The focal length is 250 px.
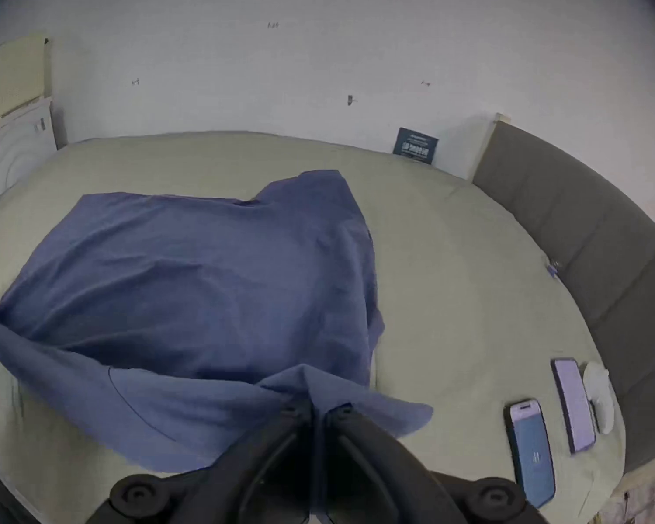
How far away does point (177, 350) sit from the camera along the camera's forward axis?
0.664 feet

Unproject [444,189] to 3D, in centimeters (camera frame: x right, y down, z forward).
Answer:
(36.0, -22.9, 70.0)

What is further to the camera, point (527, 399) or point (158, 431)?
point (527, 399)

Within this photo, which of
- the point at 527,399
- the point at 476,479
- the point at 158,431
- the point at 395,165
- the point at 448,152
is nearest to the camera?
the point at 158,431

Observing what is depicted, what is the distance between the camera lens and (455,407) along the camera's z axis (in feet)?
0.71

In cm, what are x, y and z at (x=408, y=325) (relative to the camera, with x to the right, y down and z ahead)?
(10.1, 7.7, 29.0)

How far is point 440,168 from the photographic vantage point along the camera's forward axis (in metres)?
0.99

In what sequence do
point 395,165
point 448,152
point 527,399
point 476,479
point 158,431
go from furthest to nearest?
point 448,152 → point 395,165 → point 527,399 → point 476,479 → point 158,431

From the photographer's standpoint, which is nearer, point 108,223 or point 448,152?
point 108,223

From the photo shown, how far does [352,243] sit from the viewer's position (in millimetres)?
347

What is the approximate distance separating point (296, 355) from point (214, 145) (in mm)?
762

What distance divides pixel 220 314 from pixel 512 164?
3.110ft

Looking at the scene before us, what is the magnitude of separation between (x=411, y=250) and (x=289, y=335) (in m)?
0.26

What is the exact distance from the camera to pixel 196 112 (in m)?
0.84

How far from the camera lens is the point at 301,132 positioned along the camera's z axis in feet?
3.04

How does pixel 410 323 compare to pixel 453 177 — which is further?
pixel 453 177

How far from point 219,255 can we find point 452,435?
1.158ft

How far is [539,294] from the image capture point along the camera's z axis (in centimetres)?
37.5

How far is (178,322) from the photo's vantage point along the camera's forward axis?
23.1 centimetres

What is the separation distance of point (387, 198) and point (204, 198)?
0.39 m

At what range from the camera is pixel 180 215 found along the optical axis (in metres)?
0.36

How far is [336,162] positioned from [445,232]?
0.39m

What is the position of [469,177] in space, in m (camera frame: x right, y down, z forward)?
(0.639, -0.394, 0.972)
